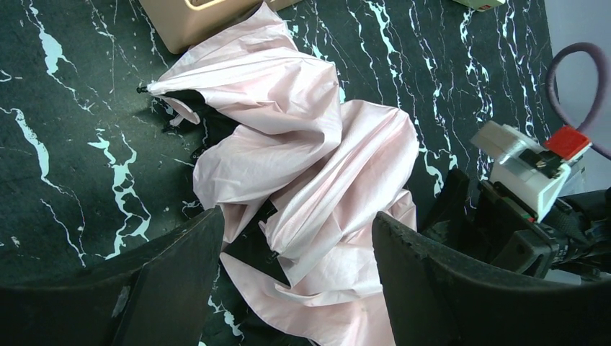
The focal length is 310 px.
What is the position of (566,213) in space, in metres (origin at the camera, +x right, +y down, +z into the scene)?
(0.232, 0.033, 0.267)

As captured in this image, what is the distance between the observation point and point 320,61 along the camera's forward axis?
0.790 ft

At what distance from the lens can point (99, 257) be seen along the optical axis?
236mm

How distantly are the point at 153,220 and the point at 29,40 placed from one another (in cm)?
15.1

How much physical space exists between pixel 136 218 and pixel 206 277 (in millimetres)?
155

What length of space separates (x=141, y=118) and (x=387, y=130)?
7.43 inches

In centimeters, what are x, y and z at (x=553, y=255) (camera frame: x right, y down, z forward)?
(18.2, 5.7, 22.0)

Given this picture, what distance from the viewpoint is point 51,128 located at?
0.218 metres

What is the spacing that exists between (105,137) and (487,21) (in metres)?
0.528

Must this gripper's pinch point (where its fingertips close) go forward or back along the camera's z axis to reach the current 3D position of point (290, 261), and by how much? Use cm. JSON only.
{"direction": "forward", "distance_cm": 3.3}

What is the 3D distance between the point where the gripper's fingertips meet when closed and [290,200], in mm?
19

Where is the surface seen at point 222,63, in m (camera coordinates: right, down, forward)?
(-0.053, -0.076, 0.210)

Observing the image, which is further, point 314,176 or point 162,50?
point 162,50

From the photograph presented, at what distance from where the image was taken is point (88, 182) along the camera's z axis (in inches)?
9.09

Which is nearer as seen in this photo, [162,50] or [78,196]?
[78,196]

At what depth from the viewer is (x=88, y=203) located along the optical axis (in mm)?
231

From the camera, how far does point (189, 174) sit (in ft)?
0.871

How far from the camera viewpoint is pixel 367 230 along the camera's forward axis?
0.718ft

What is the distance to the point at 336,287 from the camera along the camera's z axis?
20.4cm

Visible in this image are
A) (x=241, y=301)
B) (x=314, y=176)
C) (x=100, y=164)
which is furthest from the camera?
(x=241, y=301)

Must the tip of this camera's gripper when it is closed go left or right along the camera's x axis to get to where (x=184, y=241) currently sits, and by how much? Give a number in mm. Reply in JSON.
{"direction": "left", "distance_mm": 35}

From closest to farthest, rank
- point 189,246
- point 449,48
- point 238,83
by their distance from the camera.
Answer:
point 189,246 < point 238,83 < point 449,48

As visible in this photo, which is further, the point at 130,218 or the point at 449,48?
the point at 449,48

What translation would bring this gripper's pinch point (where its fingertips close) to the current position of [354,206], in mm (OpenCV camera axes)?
(35, 0, 34)

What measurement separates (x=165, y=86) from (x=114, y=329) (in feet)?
0.519

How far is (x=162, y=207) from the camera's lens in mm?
257

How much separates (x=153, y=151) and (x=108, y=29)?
0.096 m
